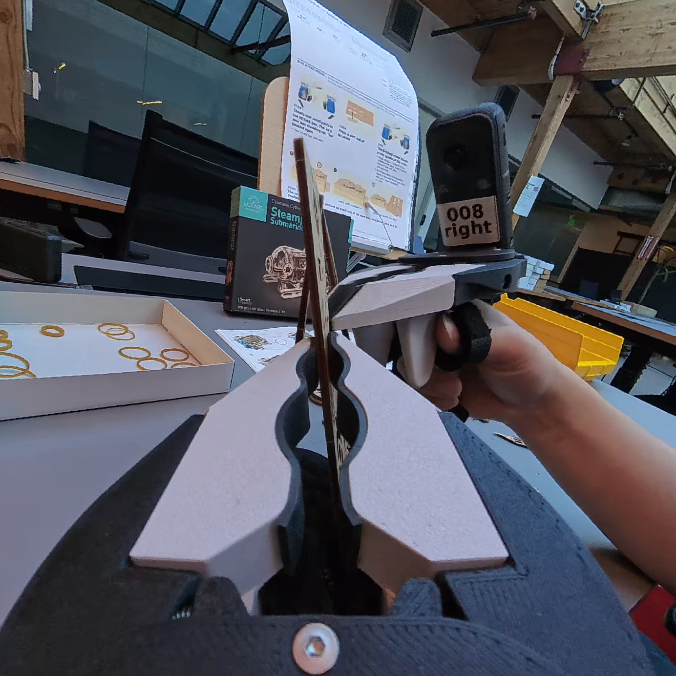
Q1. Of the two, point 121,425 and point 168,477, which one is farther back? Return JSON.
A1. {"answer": "point 121,425"}

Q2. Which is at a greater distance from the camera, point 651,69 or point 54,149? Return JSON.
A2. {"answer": "point 651,69"}

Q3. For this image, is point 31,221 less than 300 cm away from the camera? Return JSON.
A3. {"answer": true}

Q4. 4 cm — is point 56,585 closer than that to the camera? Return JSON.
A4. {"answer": false}

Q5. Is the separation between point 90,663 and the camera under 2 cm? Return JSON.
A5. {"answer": false}

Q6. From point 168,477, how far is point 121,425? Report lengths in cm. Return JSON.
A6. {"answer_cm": 24.1}

